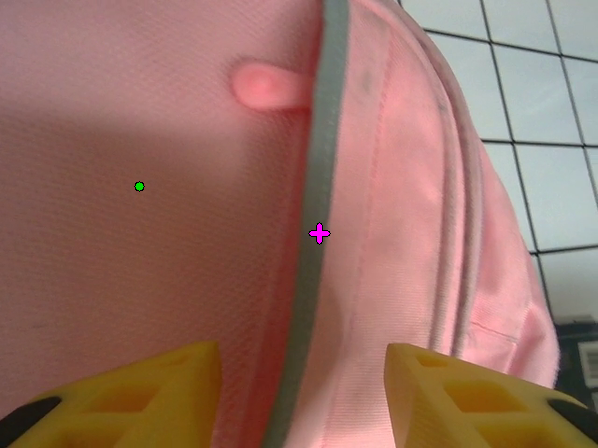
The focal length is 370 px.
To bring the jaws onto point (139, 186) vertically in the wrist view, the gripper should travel 0.04 metres up.
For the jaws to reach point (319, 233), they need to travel 0.00 metres to the right, 0.03 metres up and 0.02 metres forward.
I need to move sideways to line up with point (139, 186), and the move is 0.04 metres to the left.
